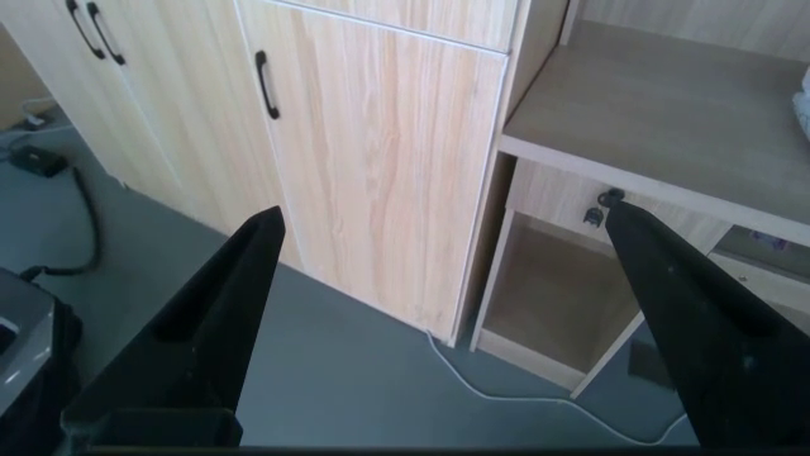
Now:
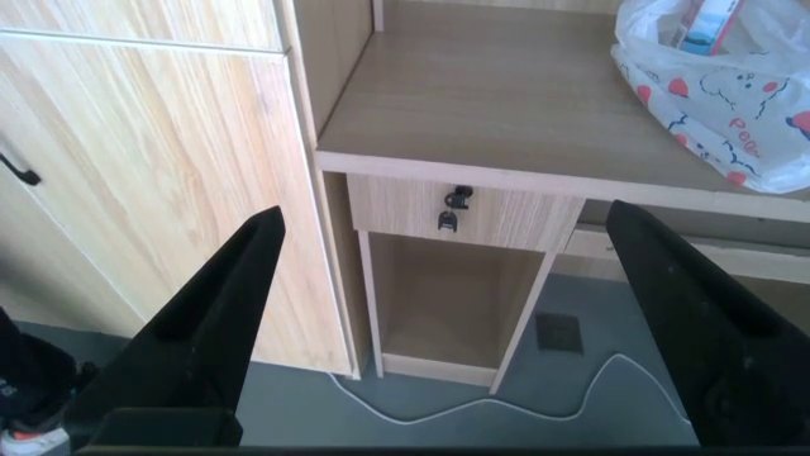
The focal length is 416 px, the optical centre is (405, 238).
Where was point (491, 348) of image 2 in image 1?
[585, 353]
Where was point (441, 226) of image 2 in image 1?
[586, 219]
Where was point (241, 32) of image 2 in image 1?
[480, 33]
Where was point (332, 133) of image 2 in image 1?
[515, 123]
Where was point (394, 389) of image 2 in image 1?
[481, 364]
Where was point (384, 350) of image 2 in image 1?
[484, 325]
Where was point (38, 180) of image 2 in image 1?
[278, 116]
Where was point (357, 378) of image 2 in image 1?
[451, 345]
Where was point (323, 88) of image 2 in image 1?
[517, 85]
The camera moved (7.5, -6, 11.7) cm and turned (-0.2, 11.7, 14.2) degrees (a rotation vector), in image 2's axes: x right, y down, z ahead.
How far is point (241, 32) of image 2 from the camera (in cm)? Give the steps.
Same point in image 1: (480, 33)
Lens distortion: small
Without the rotation = (480, 33) rotated by (0.2, -11.7, -14.2) degrees = (343, 30)
Disparity in x = 343 - 241 = 102 px
Pixels from centre = 343 - 405 = -62 px
Depth = (focal length · move right - pixels from centre · move ahead) / disparity = (416 · 7.5 - (-62) · 11.7) / 102 = (3120 - (-725.4)) / 102 = 3845.4 / 102 = 37.7 cm
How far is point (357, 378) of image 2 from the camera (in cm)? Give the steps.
Same point in image 1: (451, 345)
Lens distortion: small
Without the rotation = (451, 345) rotated by (0.2, -11.7, -14.2) degrees = (391, 339)
Disparity in y = 339 - 378 = -39 px
Pixels from centre = 339 - 238 = 101 px
Depth = (focal length · move down - pixels from centre · move ahead) / disparity = (416 · (-6) - 101 · 11.7) / (-39) = (-2496 - 1181.7) / (-39) = -3677.7 / (-39) = 94.3 cm
